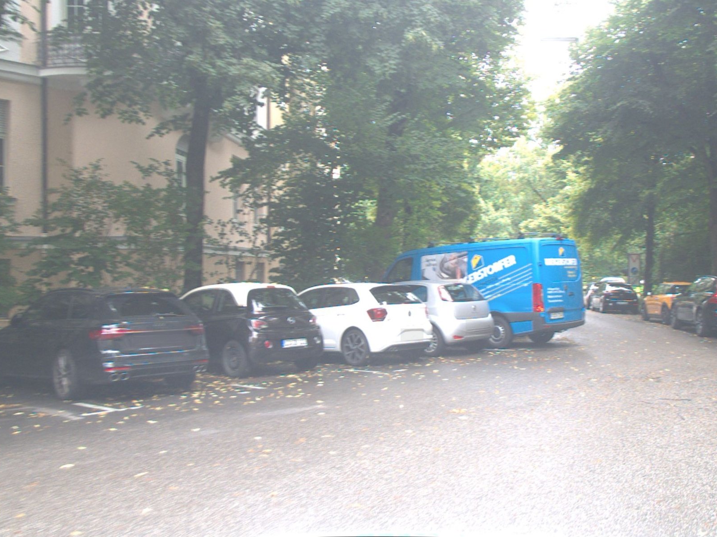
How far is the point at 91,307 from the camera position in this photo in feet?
29.2

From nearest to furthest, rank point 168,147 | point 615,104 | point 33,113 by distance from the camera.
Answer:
1. point 33,113
2. point 168,147
3. point 615,104

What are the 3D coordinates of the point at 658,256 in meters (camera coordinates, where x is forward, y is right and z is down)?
(33.22, 13.89, -0.53)

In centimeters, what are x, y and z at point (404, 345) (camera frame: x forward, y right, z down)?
(1286, 83, 131)

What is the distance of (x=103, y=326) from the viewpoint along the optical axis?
30.0 feet

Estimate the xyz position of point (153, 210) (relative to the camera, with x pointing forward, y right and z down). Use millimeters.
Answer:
(14374, -4033, -1095)

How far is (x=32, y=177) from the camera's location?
18858 mm

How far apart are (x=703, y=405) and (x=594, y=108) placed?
23.1 meters

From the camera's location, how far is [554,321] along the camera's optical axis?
49.9 feet

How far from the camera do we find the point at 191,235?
1491 cm

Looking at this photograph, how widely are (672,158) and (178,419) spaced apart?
2649cm

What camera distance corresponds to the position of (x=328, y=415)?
26.1ft

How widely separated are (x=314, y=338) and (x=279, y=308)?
76 centimetres

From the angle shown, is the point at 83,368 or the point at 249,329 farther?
the point at 249,329

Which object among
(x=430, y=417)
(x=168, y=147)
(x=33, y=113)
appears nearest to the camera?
(x=430, y=417)

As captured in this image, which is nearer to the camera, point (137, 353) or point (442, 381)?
point (137, 353)

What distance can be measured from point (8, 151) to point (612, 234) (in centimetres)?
3251

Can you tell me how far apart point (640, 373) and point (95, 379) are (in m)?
8.24

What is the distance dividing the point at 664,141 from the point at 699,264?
6.50 meters

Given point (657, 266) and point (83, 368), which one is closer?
point (83, 368)

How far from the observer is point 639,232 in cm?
4041

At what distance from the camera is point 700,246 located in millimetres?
33973

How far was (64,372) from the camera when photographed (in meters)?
9.47
